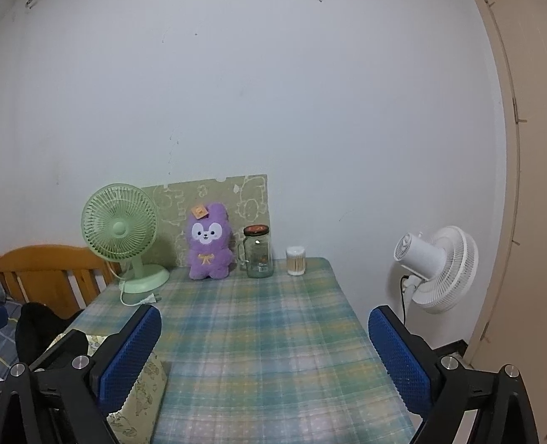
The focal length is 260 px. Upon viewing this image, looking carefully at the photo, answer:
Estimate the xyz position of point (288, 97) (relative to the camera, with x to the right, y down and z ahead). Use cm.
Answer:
(4.9, -38.0, 71.9)

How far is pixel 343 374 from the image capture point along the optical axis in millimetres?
360

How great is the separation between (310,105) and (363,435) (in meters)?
0.80

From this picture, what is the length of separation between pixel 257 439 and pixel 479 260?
119.2 cm

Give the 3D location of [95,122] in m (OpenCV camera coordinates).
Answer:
(-0.602, -0.351, 0.681)

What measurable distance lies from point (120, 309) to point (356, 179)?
0.80 metres

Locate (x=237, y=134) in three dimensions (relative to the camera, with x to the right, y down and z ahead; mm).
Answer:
(-108, -265, 740)

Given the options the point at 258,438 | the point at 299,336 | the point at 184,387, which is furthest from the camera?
the point at 299,336

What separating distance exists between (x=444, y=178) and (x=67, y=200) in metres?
1.42

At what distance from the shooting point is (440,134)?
766mm

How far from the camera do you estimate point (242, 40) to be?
2.162 feet

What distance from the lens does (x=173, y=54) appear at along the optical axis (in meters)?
0.65

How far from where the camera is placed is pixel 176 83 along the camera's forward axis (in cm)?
68.0

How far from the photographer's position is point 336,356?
0.41 m

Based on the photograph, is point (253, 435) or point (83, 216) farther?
point (83, 216)

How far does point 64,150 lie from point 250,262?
80.3 centimetres

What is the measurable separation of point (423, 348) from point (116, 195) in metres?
0.68

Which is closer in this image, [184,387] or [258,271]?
[184,387]

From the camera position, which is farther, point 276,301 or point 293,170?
point 293,170

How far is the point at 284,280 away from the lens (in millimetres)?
703

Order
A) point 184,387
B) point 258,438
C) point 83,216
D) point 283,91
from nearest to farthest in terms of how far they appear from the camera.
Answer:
point 258,438 → point 184,387 → point 83,216 → point 283,91

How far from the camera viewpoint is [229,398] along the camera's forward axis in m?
0.33

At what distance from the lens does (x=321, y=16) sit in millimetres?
645
